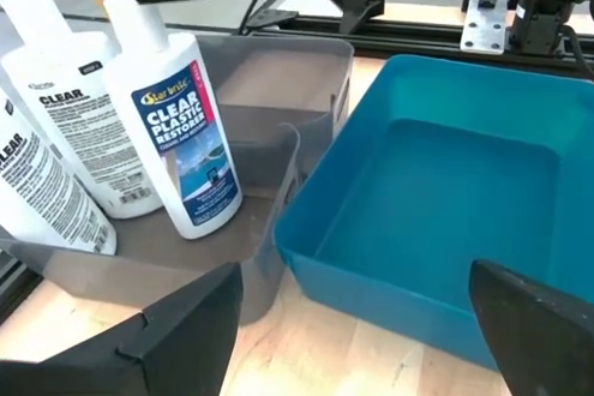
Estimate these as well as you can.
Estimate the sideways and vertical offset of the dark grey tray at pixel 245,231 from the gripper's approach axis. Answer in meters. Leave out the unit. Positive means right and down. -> [-0.072, 0.077]
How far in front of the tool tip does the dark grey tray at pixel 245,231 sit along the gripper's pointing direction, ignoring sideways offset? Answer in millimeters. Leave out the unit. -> 204
